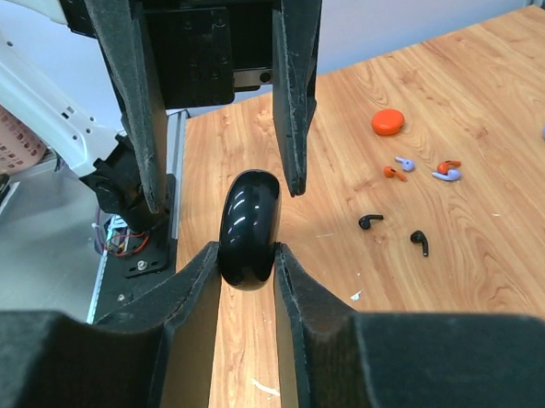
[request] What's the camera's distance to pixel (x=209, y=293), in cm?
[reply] 11cm
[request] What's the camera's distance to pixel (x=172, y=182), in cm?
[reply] 61cm
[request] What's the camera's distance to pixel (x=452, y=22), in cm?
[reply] 71cm
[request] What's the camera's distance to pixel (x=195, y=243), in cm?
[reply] 52cm
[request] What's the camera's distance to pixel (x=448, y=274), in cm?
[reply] 39cm
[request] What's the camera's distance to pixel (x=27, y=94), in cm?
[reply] 39cm
